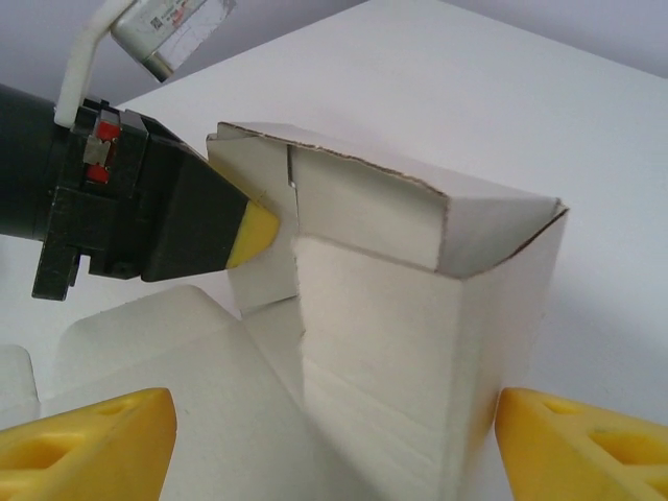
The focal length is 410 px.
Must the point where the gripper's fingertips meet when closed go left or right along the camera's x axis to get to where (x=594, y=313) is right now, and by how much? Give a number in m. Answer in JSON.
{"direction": "right", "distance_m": 0.174}

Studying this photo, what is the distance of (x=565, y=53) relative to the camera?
0.477m

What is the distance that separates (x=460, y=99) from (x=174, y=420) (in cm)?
43.9

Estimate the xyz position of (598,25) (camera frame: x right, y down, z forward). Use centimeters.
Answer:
(31.5, -26.9, 48.4)

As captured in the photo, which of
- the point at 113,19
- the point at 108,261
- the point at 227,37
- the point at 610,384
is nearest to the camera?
the point at 113,19

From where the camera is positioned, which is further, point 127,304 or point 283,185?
point 127,304

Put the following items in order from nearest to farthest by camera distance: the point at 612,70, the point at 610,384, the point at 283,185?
the point at 283,185, the point at 610,384, the point at 612,70

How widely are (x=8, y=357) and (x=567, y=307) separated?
40.8 centimetres

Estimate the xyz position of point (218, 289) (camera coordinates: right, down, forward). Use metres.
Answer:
(-0.093, 0.032, 0.323)

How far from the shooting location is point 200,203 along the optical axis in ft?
0.565

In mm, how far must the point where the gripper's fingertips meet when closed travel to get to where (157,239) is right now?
113

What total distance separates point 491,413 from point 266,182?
0.446ft

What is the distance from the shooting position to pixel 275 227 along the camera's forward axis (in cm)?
19.9

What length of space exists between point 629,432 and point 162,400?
90 millimetres

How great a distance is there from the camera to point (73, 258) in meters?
0.144

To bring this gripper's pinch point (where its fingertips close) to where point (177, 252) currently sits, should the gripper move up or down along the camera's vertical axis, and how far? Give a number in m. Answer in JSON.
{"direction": "up", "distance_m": 0.035}

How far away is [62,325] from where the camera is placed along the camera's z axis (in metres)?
0.317

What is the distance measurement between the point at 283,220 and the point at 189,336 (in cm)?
14.5

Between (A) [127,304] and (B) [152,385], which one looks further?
(A) [127,304]

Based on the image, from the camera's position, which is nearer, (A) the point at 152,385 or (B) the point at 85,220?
(B) the point at 85,220

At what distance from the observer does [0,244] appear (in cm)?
38.5

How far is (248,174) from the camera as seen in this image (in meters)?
0.194

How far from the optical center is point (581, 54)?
18.56 inches

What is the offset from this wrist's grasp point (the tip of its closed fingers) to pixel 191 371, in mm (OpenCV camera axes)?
(-99, 46, 181)

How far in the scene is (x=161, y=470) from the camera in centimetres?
8.7

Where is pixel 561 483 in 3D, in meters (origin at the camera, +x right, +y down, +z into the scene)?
(0.039, 0.041, 0.070)

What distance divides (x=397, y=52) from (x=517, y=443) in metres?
0.528
